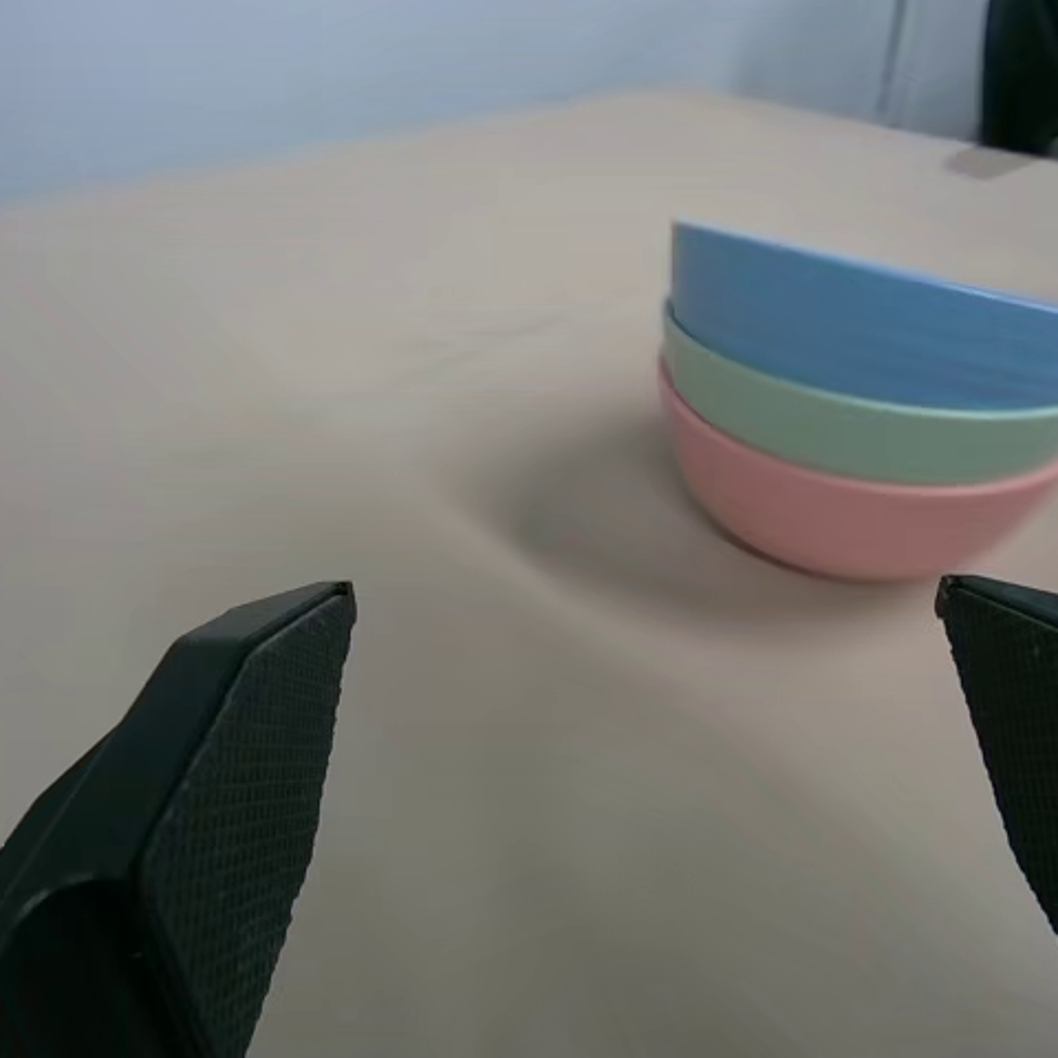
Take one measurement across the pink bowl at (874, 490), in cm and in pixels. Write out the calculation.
True size ≈ 10.3 cm
Opposite edges: (681, 465), (1033, 511)
Apparent size = √((1033 - 681)² + (511 - 465)²) = 355 px
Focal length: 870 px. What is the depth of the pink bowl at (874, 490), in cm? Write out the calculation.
Distance = focal length × true size / apparent size = 870 × 10.3 / 355 = 25.2 cm
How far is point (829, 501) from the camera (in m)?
0.242
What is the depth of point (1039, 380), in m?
0.219
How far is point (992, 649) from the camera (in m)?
0.090
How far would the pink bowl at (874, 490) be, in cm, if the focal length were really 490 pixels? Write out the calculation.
Distance = focal length × true size / apparent size = 490 × 10.3 / 355 = 14.2 cm
